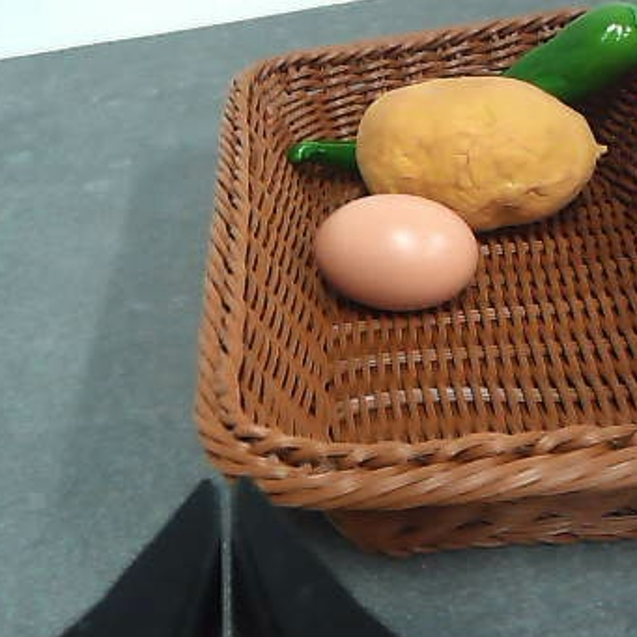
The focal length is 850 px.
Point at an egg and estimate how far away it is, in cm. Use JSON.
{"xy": [398, 251], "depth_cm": 30.1}
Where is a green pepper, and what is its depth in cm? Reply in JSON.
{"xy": [587, 47], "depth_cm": 36.2}
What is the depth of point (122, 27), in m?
0.71
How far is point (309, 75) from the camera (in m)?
0.43
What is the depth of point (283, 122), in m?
0.42
